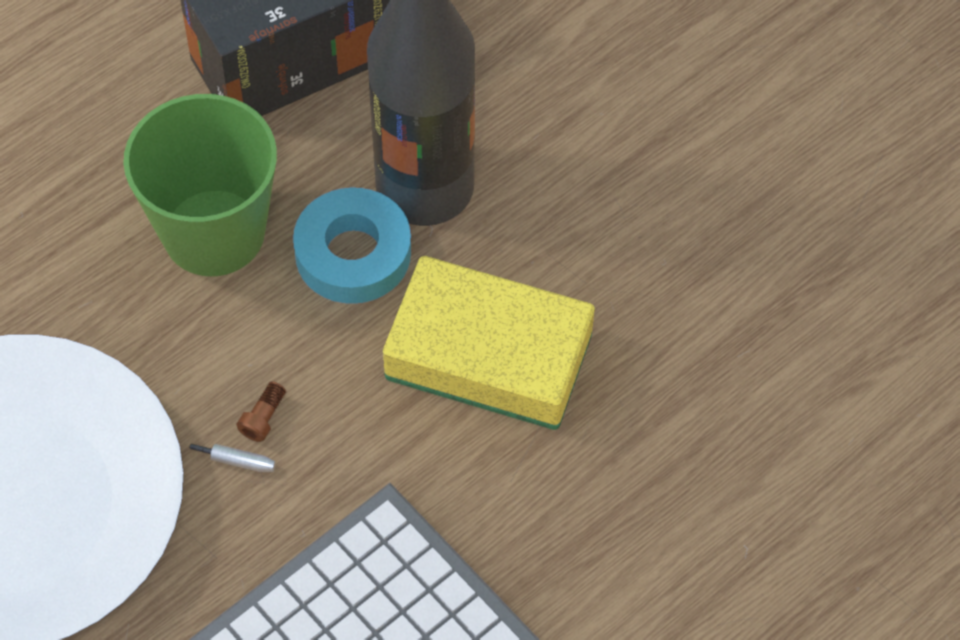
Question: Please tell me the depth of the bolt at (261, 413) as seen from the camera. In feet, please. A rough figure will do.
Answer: Approximately 4 ft

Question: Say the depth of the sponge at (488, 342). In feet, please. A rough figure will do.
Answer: Approximately 4 ft

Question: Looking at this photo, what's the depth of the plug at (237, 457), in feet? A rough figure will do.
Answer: Approximately 4 ft

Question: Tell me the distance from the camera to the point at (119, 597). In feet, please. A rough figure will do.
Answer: Approximately 4 ft

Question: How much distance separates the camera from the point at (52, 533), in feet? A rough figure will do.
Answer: Approximately 4 ft

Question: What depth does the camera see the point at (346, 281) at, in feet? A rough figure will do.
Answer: Approximately 4 ft

